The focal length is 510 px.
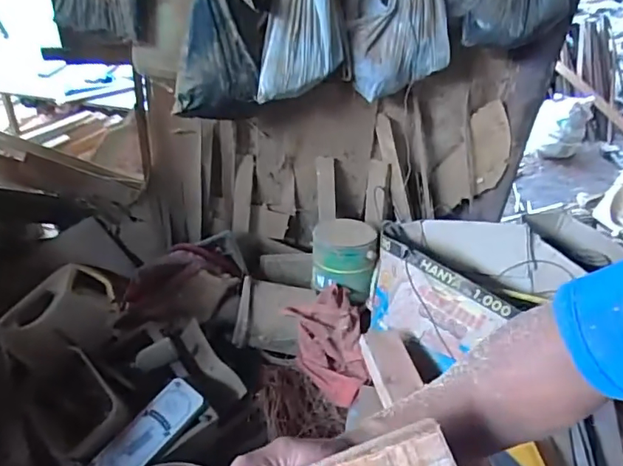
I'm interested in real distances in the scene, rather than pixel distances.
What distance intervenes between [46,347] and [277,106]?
85.8 centimetres

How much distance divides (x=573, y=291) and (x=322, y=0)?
99.9cm

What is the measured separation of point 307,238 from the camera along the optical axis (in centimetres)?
167.4

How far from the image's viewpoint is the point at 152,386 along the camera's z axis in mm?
1213

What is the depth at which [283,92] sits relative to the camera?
1217 mm

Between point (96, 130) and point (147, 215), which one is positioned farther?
point (96, 130)

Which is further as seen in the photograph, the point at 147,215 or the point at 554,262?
the point at 147,215

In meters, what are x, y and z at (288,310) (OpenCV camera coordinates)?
(-0.058, 0.200, 1.316)

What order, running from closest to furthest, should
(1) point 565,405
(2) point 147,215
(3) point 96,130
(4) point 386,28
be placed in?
1. (1) point 565,405
2. (4) point 386,28
3. (2) point 147,215
4. (3) point 96,130

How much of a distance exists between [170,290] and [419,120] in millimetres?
871

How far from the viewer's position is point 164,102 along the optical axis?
132.4 centimetres

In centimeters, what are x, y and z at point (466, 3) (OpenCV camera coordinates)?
(37.0, -55.0, 121.7)

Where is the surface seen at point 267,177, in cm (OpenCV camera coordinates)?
(-13.3, -16.8, 153.7)

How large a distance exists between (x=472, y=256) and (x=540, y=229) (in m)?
0.218

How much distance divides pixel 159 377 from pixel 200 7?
86.4 cm

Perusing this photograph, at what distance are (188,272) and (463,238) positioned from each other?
0.768 m

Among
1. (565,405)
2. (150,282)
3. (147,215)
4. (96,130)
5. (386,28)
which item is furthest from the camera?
(96,130)

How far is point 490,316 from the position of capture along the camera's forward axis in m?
1.160

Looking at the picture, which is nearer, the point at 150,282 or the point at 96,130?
the point at 150,282

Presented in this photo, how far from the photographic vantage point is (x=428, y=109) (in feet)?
4.912

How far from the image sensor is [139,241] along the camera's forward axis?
1.585 m

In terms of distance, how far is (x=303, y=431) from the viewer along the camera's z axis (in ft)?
4.176

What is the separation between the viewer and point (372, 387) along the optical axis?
117.1 cm
